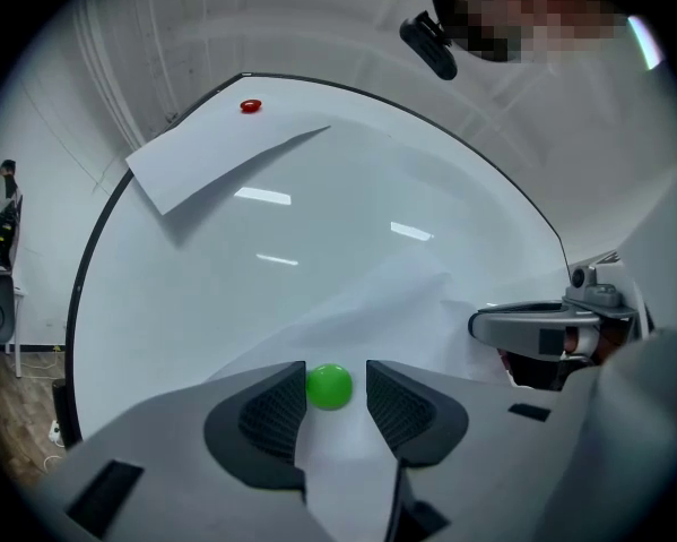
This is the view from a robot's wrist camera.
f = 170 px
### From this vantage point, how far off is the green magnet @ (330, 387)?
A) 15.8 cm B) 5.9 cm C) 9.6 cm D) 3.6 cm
C

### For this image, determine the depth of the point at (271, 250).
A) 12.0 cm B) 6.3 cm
A

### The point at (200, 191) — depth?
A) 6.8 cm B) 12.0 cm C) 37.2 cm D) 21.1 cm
B

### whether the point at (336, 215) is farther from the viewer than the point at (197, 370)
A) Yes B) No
A

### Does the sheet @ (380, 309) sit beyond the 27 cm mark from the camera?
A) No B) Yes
A

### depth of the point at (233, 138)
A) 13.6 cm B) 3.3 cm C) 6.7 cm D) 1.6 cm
A

